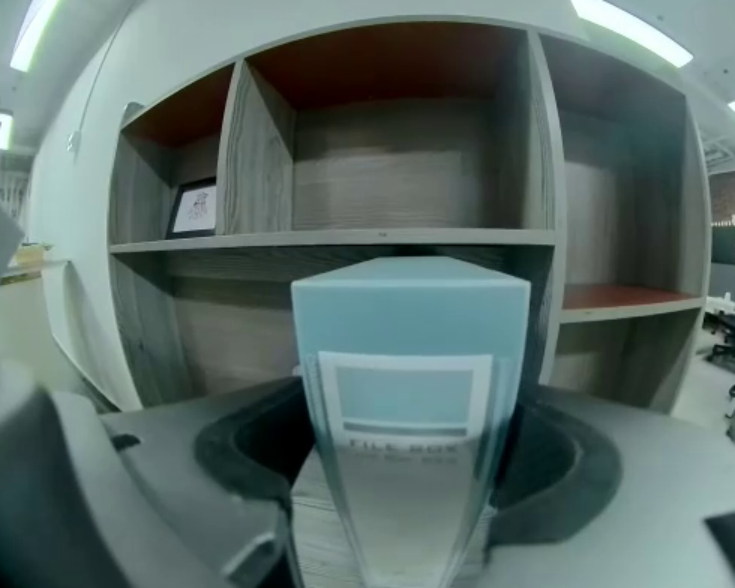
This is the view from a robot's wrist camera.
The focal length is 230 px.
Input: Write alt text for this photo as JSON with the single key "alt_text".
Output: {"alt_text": "A gripper holds a light blue file box in front of a mostly empty grey wooden shelving unit."}
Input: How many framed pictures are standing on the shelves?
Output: There is one framed picture on the shelves.
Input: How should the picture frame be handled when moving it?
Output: Grip it gently by its edges.
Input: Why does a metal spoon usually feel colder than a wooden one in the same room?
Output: Metal conducts heat away from your hand faster than wood does.
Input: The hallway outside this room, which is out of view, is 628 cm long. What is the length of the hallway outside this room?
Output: The hallway is 628 cm long.
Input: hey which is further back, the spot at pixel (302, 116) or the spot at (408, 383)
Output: The spot at pixel (302, 116) is more distant.
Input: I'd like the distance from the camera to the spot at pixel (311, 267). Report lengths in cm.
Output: Somewhere near 33 centimeters.
